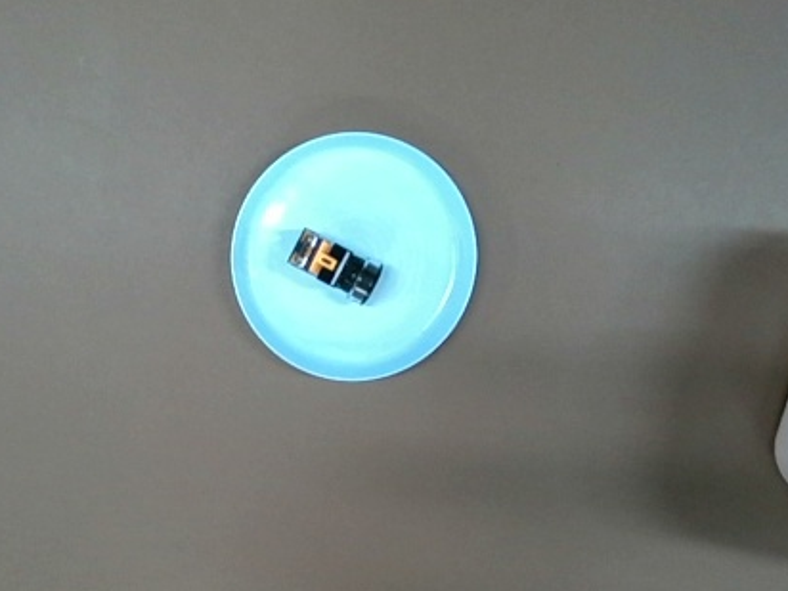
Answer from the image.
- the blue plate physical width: 7.3 inches
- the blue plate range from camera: 22.2 inches
